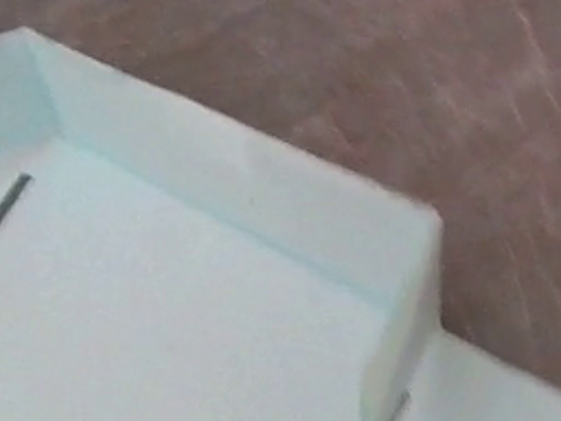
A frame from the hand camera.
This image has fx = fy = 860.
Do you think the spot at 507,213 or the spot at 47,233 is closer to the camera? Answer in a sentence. Looking at the spot at 507,213 and the spot at 47,233, the camera sits closer to the spot at 507,213.
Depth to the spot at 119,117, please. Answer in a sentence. The image puts the spot at 119,117 at a depth of 25.4 centimetres.
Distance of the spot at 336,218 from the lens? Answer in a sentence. The estimated depth of the spot at 336,218 from the camera is 21.5 centimetres.
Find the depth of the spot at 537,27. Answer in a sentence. The camera is separated from the spot at 537,27 by 23.9 centimetres.
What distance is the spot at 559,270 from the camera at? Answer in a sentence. The distance between the camera and the spot at 559,270 comes out to 20.8 centimetres.
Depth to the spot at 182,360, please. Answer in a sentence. From the lens, the spot at 182,360 is about 24.0 centimetres away.
